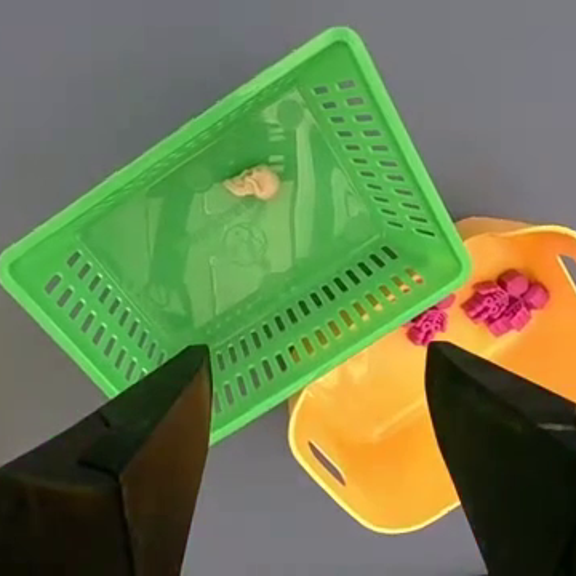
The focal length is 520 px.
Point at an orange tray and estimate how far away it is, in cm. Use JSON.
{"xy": [360, 432], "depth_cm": 29.8}
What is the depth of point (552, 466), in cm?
6.7
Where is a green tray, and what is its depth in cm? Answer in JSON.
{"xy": [172, 264], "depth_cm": 24.9}
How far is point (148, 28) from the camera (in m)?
0.215
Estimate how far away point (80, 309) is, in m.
0.217
